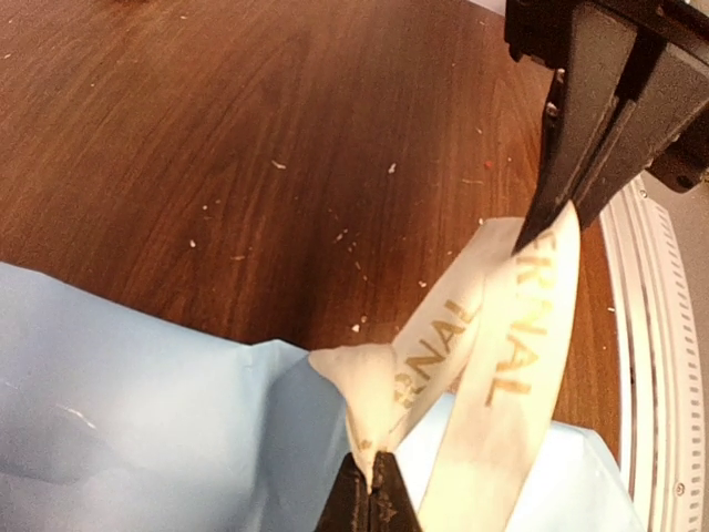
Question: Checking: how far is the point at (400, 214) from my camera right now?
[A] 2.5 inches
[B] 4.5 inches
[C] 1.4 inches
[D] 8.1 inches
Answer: D

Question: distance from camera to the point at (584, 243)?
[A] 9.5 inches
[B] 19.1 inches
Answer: A

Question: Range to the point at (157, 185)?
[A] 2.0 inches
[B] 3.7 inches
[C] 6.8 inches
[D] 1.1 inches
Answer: C

